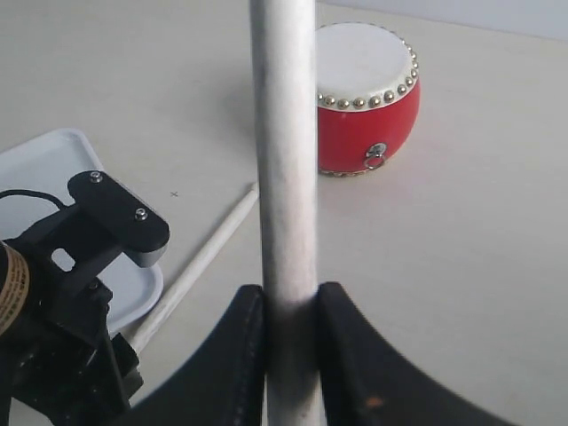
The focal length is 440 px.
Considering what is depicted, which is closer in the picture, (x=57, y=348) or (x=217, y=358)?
(x=217, y=358)

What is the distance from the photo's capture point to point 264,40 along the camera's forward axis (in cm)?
8.8

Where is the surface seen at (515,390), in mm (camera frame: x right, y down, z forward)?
(170, 142, 323)

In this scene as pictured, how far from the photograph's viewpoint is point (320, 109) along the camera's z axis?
37.9 cm

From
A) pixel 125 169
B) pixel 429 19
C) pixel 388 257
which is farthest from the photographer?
pixel 429 19

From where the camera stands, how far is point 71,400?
24.3cm

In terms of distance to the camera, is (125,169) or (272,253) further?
(125,169)

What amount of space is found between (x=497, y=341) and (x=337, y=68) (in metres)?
0.258

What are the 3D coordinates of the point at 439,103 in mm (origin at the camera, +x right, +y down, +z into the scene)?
(181, -106, 506)

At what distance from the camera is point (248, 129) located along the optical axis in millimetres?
499

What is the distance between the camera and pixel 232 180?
1.493 feet

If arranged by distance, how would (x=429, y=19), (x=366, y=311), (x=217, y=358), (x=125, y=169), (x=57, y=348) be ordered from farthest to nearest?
(x=429, y=19)
(x=125, y=169)
(x=366, y=311)
(x=57, y=348)
(x=217, y=358)

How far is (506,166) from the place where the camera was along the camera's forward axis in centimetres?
44.7

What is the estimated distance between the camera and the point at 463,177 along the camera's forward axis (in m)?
0.440

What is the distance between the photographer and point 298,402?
0.106m

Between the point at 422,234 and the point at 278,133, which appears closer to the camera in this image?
the point at 278,133

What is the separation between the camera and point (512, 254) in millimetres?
388

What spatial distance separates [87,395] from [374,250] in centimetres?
25.2

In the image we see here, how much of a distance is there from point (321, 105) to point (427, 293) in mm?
183

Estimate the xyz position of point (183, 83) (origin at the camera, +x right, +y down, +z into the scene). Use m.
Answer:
(-0.124, -0.140, 0.550)

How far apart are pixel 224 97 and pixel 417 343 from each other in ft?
1.141

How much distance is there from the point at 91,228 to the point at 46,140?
0.285 metres

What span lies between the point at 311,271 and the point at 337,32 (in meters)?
0.365
